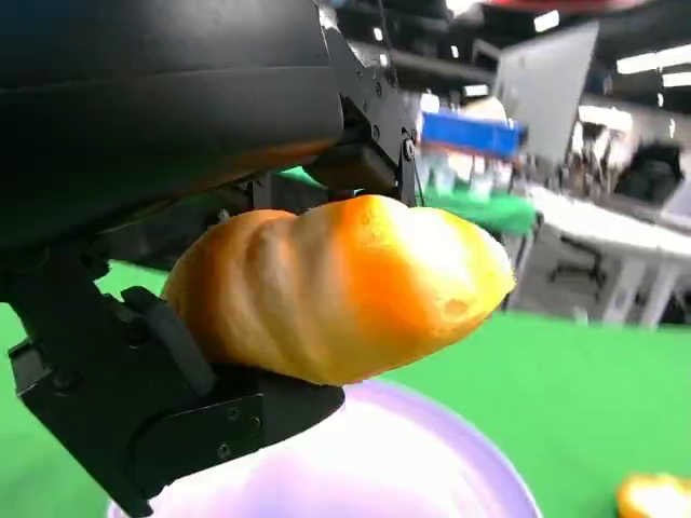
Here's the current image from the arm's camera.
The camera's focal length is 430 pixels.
Operator: which is deeper the spot at column 523, row 111 or the spot at column 634, row 244
Robot: spot at column 523, row 111
Operator: which is deeper the spot at column 487, row 491 or the spot at column 579, row 437
Robot: spot at column 579, row 437
Operator: which is deeper the spot at column 563, row 458 or the spot at column 675, row 300
Robot: spot at column 675, row 300
Operator: Guess how far the spot at column 189, row 119 is from the lens. Report lengths in centimetres.
Robot: 6.1
Operator: Now find how far the spot at column 487, row 491 is from the spot at column 675, row 300. Report lengths in centimetres.
Robot: 282.4
